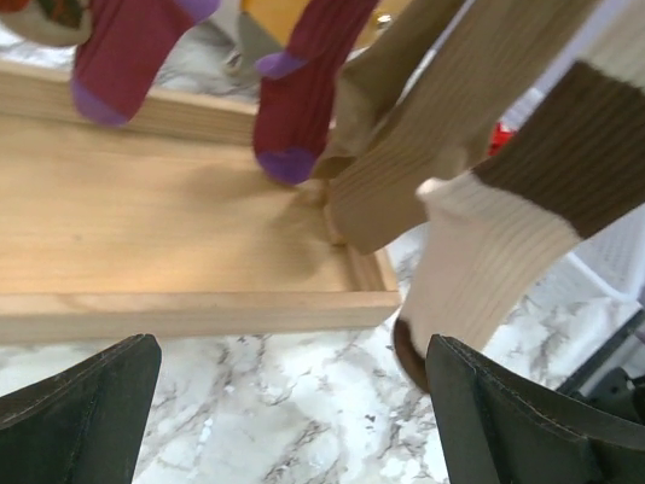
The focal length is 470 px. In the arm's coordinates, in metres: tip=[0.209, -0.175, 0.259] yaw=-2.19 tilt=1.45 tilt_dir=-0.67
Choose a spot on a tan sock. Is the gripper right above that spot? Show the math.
Tan sock: at (50, 18)
Spot straight below the gripper: (170, 480)
Error right in the image ~ -0.151 m
Error up in the image ~ 0.279 m
Image right, in the arm's axes = (cos(yaw), sin(yaw)) = (cos(-2.19), sin(-2.19)) = (-0.580, -0.814)
Image up, in the arm's axes = (-sin(yaw), cos(yaw)) = (0.814, -0.580)
Move = error right * image right + error up * image up = -0.151 * (-0.580, -0.814) + 0.279 * (0.814, -0.580) = (0.315, -0.039) m
Target = tip + move = (0.209, -0.175) + (0.315, -0.039) = (0.524, -0.214) m
Distance to move = sqrt(0.315**2 + (-0.039)**2) = 0.317 m
Lined up (within 0.02 m)? 0.317 >= 0.02, so no
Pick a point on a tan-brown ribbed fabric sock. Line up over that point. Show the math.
Tan-brown ribbed fabric sock: at (509, 36)
Spot straight below the gripper: (170, 480)
Error right in the image ~ 0.112 m
Error up in the image ~ 0.198 m
Image right, in the arm's axes = (cos(yaw), sin(yaw)) = (cos(-2.19), sin(-2.19)) = (-0.580, -0.814)
Image up, in the arm's axes = (-sin(yaw), cos(yaw)) = (0.814, -0.580)
Move = error right * image right + error up * image up = 0.112 * (-0.580, -0.814) + 0.198 * (0.814, -0.580) = (0.096, -0.206) m
Target = tip + move = (0.209, -0.175) + (0.096, -0.206) = (0.305, -0.381) m
Distance to move = sqrt(0.096**2 + (-0.206)**2) = 0.227 m
Lined up already (within 0.02 m)? 0.227 >= 0.02, so no
